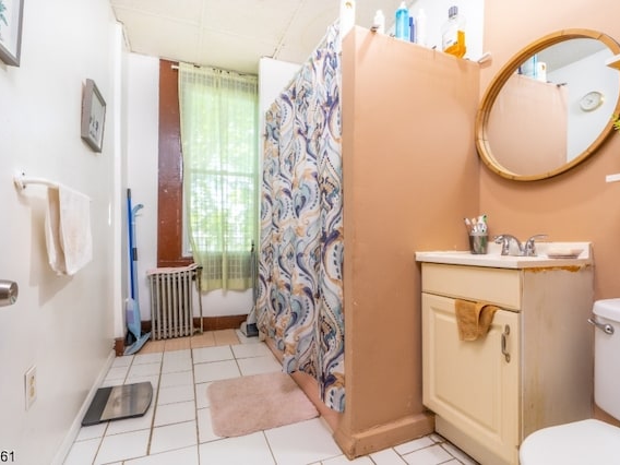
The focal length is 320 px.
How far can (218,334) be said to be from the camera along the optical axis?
298 cm

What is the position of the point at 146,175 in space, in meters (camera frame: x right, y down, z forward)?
(-1.49, -0.52, 2.93)

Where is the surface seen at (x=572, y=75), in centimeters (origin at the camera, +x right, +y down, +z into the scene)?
(109, -65, 135)

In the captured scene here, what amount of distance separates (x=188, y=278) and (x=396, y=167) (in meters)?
2.19

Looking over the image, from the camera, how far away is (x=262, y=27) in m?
2.52

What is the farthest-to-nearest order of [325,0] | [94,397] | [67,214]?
[325,0] → [94,397] → [67,214]

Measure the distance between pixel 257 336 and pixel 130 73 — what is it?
2.62 m

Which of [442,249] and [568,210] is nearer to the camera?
[568,210]

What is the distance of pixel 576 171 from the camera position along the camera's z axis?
1299mm

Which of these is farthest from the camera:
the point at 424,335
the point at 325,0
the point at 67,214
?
the point at 325,0

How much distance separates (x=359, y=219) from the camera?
1.37m

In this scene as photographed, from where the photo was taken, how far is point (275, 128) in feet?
8.14

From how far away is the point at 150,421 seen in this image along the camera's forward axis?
159 cm

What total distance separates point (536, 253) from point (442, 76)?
931mm

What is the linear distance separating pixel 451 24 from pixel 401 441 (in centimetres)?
206

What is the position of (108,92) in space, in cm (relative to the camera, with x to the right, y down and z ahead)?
(-145, -101, 231)

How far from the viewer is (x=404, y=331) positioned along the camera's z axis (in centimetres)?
148

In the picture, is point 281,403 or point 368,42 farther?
point 281,403

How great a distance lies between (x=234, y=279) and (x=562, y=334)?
99.4 inches

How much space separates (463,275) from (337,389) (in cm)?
73

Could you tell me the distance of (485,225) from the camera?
1.55m

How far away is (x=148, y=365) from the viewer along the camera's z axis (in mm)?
2271
